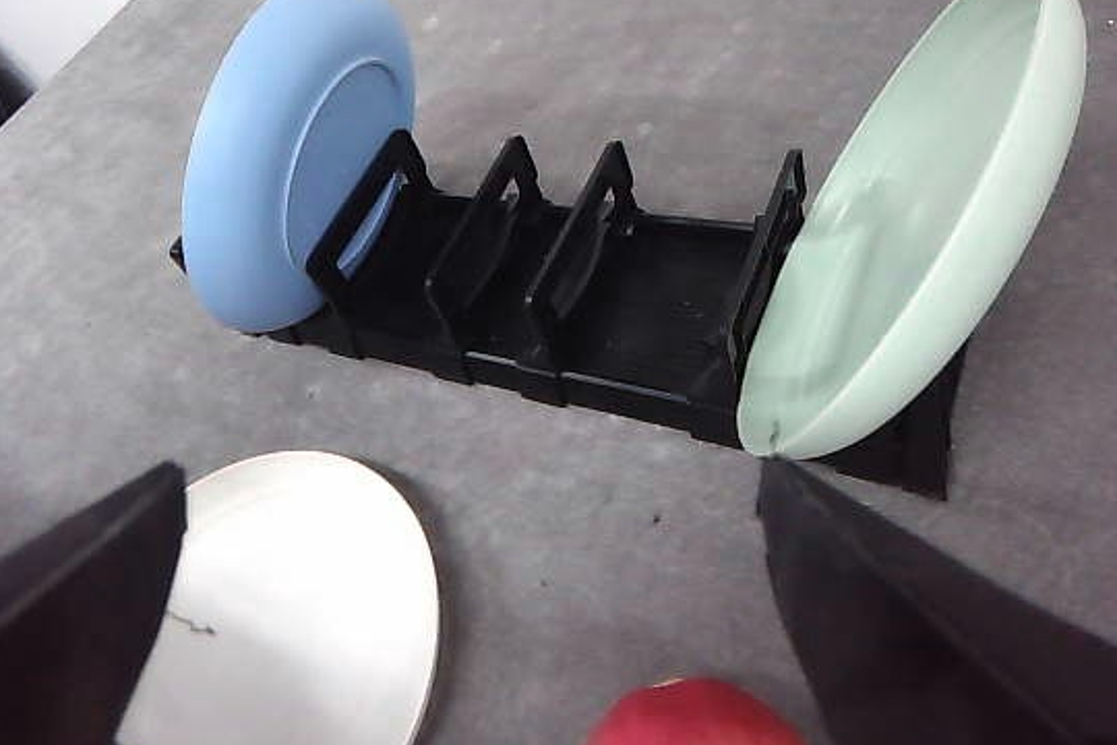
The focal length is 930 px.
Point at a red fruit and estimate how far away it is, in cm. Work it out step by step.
Pixel: (687, 723)
Endpoints: (600, 722), (782, 722)
Span in pixels = 782 - 600 = 182 px
Physical span ≈ 5.7 cm
Depth = focal length · physical span / span in pixels = 930 · 5.7 / 182 = 29.1 cm
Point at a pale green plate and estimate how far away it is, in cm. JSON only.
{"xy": [925, 212], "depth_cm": 37.5}
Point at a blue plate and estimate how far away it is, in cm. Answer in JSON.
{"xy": [311, 92], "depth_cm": 44.1}
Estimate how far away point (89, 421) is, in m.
0.58
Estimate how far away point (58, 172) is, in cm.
80.6
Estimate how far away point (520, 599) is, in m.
0.41
